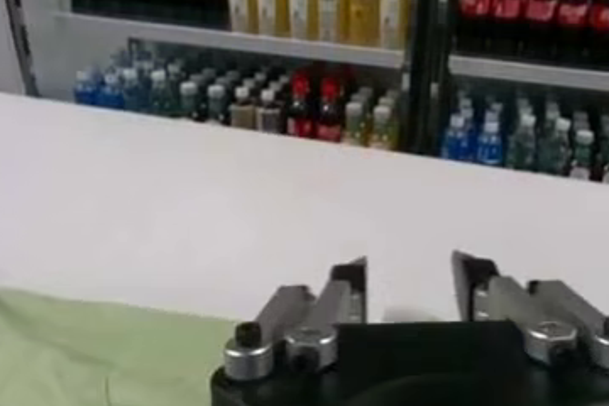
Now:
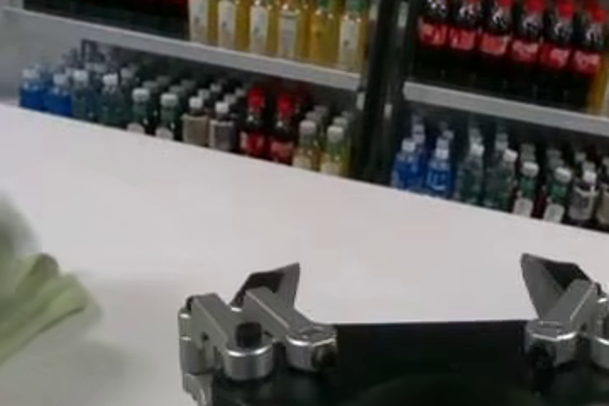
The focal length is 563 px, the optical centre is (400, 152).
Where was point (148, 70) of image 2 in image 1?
[193, 63]
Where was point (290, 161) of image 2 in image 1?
[336, 141]
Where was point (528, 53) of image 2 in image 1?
[577, 16]
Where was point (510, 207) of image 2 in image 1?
[566, 175]
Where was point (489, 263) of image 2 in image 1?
[558, 231]
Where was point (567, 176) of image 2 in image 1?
out of view
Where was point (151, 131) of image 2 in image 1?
[201, 123]
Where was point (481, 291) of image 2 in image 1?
[552, 261]
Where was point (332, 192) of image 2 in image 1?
[387, 167]
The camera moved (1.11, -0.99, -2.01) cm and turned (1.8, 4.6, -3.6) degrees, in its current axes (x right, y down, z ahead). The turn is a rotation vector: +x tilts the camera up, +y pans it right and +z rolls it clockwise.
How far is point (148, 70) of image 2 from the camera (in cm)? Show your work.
Match in image 1: (193, 63)
Lens distortion: small
Without the rotation = (193, 63) rotated by (-1.8, -4.6, 3.6) degrees = (147, 64)
Parallax in y = 64 - 70 = -6 px, too small to triangulate
Estimated depth ≈ 152.6 cm
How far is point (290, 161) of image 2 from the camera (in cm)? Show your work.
Match in image 1: (336, 141)
Lens distortion: small
Without the rotation = (336, 141) rotated by (-1.8, -4.6, 3.6) degrees = (290, 153)
Parallax in y = 153 - 161 = -8 px, too small to triangulate
Estimated depth ≈ 138.7 cm
